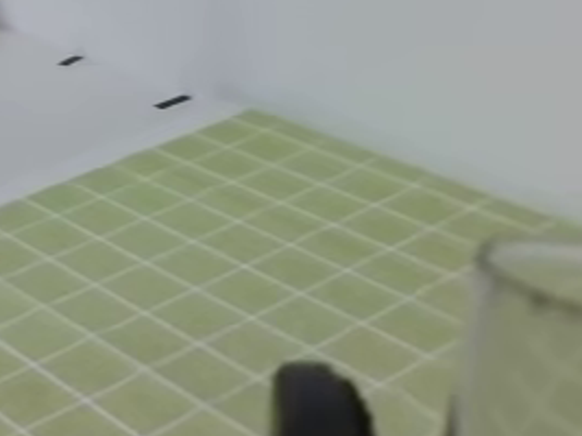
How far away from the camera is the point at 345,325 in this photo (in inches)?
28.60

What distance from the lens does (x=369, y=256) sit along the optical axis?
0.797 meters

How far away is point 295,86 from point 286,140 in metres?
0.048

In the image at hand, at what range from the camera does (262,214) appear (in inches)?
33.19

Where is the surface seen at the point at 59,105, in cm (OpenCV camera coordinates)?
(-18.0, -8.8, 102.3)

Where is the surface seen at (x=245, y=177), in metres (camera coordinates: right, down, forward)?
(-0.030, -0.027, 0.894)

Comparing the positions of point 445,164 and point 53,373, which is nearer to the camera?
point 53,373

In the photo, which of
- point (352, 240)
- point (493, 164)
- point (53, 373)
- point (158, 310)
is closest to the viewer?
point (53, 373)

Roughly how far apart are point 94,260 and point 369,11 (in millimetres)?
262

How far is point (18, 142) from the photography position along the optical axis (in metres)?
0.959

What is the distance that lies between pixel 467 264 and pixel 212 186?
0.183 metres

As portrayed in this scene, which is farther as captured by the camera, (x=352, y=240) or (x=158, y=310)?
(x=352, y=240)

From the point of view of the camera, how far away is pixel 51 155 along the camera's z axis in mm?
933

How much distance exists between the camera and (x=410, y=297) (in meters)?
0.755

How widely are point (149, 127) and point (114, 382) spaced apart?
0.349 metres

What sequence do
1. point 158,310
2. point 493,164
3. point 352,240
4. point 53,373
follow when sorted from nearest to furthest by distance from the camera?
point 53,373 → point 158,310 → point 352,240 → point 493,164

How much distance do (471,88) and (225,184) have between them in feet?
0.554

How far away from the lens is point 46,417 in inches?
25.35

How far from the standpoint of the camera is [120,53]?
3.610 feet

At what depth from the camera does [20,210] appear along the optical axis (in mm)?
848

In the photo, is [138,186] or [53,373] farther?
[138,186]

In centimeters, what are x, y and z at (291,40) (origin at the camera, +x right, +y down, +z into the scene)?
(0.0, -12.8, 96.0)

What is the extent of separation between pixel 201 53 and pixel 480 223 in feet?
0.976
